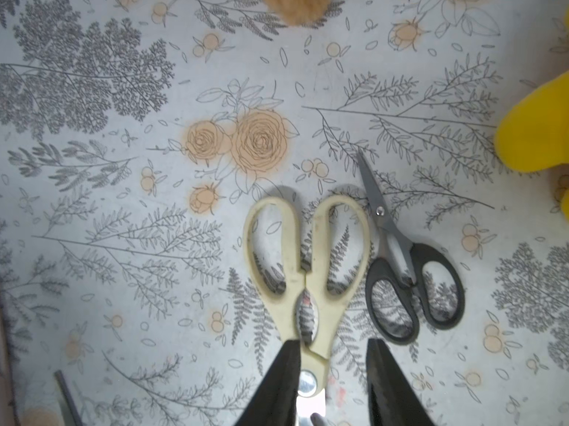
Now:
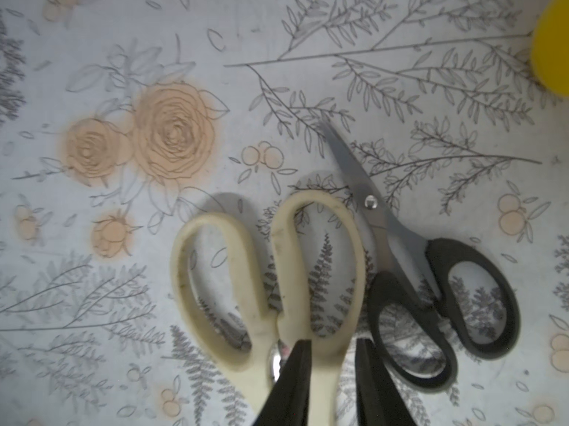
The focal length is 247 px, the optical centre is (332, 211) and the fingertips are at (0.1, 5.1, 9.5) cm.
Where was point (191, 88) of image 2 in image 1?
[277, 115]
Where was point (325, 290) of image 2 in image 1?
[340, 264]
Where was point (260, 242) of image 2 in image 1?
[302, 223]
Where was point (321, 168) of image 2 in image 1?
[352, 182]
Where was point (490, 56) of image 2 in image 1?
[471, 135]
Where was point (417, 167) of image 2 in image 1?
[414, 195]
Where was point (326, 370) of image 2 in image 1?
[330, 319]
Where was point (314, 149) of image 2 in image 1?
[349, 170]
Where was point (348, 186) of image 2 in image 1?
[367, 198]
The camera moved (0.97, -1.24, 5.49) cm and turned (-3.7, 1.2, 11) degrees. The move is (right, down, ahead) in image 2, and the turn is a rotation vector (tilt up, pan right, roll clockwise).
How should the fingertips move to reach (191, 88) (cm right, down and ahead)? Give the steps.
Match in image 1: (277, 115)
Lens distortion: small
With the camera's turn undone = (277, 115) rotated by (3.7, -1.2, -11) degrees = (251, 109)
Disparity in x = 251 - 191 = 60 px
Pixels from centre = 251 - 332 = -81 px
Depth = (focal length × move right - pixels from centre × move ahead) / disparity = (247 × 0.97 - (-81) × 5.49) / 60 = (239.59 - (-444.69)) / 60 = 684.28 / 60 = 11.4 cm
Right of the camera ≈ -6.5 cm
Down from the camera ≈ -5.3 cm
From the fingertips = (right, down, depth) - fingertips = (-6.5, -5.3, 11.4) - (0.1, 5.1, 9.5) = (-6.6, -10.4, 1.9) cm
Would closing now pinch that exact spot? no
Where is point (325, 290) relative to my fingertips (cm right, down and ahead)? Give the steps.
Match in image 1: (340, 264)
Lens distortion: small
With the camera's turn undone = (340, 264) rotated by (3.7, -1.2, -11) degrees = (343, 246)
Disparity in y = 246 - 290 = -44 px
Pixels from centre = 246 - 211 = 35 px
Depth = (focal length × move down - pixels from centre × move ahead) / disparity = (247 × (-1.24) - 35 × 5.49) / (-44) = (-306.28 - 192.15) / (-44) = -498.43 / (-44) = 11.3 cm
Right of the camera ≈ -0.3 cm
Down from the camera ≈ 3.3 cm
From the fingertips = (right, down, depth) - fingertips = (-0.3, 3.3, 11.3) - (0.1, 5.1, 9.5) = (-0.4, -1.8, 1.8) cm
Would closing now pinch that exact spot? no
